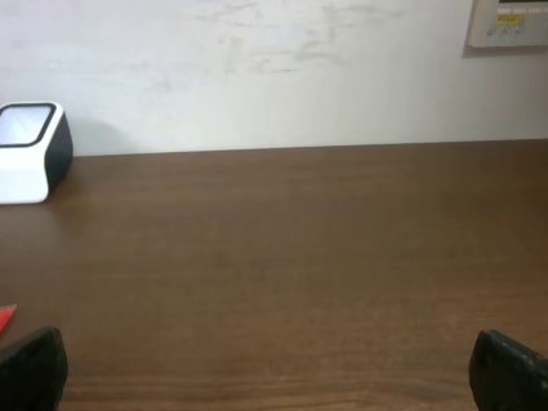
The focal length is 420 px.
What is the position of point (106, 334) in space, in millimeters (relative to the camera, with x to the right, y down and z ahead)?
(-129, 99, 321)

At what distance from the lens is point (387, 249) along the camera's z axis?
1.368ft

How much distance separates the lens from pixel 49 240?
42.9 cm

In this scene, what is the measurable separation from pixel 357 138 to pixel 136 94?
0.335 metres

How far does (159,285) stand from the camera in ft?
1.214

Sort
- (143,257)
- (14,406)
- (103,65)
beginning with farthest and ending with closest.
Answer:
(103,65)
(143,257)
(14,406)

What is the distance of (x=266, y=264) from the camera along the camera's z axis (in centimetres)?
39.5

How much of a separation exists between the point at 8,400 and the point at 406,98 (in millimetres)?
632

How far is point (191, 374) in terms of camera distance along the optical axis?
0.290 meters

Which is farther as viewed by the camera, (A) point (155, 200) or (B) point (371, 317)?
(A) point (155, 200)

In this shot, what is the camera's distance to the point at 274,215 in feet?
1.547

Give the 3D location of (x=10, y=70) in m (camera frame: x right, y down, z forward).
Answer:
(-0.355, -0.183, 0.549)

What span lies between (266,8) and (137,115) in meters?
0.234

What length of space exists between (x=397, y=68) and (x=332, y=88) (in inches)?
3.85

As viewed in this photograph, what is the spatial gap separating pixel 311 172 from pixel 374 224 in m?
0.142

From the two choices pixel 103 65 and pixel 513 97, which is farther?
pixel 513 97

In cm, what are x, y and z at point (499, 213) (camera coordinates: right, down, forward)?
(25.6, 0.9, 47.7)

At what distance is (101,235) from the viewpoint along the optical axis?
0.438 meters

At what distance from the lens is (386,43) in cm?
57.9

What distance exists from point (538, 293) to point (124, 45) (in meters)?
0.547

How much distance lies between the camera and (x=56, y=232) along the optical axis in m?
0.441

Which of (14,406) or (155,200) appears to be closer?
(14,406)

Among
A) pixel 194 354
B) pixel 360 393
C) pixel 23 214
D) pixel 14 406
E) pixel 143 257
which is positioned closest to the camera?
pixel 14 406
